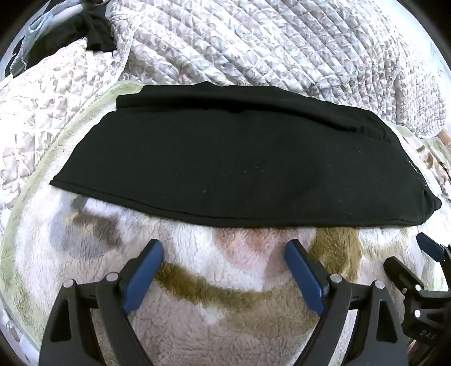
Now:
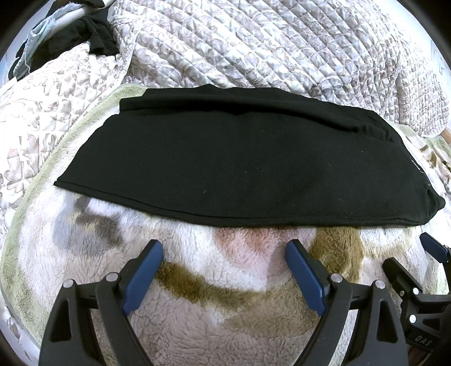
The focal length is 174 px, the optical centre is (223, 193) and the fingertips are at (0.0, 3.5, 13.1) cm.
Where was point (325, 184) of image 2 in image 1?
[325, 185]
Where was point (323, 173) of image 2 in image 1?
[322, 173]
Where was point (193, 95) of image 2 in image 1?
[191, 92]
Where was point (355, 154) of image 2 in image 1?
[354, 155]
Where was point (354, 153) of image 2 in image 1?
[353, 154]
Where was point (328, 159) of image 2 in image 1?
[327, 159]
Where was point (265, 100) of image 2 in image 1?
[264, 98]
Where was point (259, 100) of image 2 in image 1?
[258, 98]
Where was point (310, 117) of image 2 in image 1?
[309, 116]
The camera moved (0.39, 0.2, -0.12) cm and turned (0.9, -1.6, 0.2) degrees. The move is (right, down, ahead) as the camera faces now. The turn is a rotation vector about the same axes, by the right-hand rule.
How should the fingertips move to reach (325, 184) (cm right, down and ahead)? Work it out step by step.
Same point in image 1: (325, 185)
Lens distortion: too large to triangulate
Estimated depth ≈ 13.6 cm
Right of the camera ≈ 9.2 cm
Down from the camera ≈ -0.8 cm
From the fingertips = (right, down, depth) − fingertips = (9.2, -0.8, 13.6) − (0.0, 3.5, 13.1) = (9.2, -4.3, 0.5) cm
Is that point where the fingertips would close? no
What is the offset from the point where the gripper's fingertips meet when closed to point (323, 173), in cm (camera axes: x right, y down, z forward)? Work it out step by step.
Same point in image 1: (322, 173)
Lens distortion: too large to triangulate
Estimated depth ≈ 14.5 cm
Right of the camera ≈ 9.5 cm
Down from the camera ≈ -2.0 cm
From the fingertips = (right, down, depth) − fingertips = (9.5, -2.0, 14.5) − (0.0, 3.5, 13.1) = (9.5, -5.5, 1.4) cm
Is that point where the fingertips would close? no
